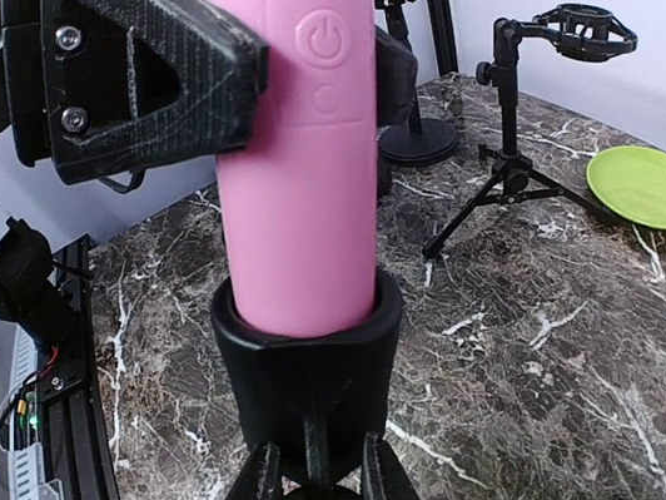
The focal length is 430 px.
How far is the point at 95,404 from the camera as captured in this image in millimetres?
355

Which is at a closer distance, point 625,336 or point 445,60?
point 625,336

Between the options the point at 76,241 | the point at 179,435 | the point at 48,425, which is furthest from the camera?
the point at 76,241

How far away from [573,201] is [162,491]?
17.72 inches

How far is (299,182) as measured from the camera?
7.2 cm

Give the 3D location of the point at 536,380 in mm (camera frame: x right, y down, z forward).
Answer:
(151, 96, 284)

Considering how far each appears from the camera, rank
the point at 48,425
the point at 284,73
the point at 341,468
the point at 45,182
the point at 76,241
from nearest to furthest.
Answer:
the point at 284,73 → the point at 341,468 → the point at 48,425 → the point at 45,182 → the point at 76,241

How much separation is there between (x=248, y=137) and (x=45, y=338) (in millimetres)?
471

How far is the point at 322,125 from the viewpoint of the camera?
0.229 feet

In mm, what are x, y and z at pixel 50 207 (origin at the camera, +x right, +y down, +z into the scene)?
(-435, -64, 562)

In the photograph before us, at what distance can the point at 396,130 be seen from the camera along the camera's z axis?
571mm

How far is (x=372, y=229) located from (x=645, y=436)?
0.285 m

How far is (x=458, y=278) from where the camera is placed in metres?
0.375

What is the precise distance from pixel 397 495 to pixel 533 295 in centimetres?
31.6

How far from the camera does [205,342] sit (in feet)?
1.273

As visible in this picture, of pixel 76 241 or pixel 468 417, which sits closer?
pixel 468 417

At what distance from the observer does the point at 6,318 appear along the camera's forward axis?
357mm

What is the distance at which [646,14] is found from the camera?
382mm

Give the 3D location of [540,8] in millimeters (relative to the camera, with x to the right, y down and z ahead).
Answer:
(316, -362, 526)

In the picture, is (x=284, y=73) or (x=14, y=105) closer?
(x=284, y=73)

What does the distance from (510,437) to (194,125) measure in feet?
0.928

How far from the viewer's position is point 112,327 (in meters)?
0.432

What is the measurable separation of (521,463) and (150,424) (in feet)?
0.969
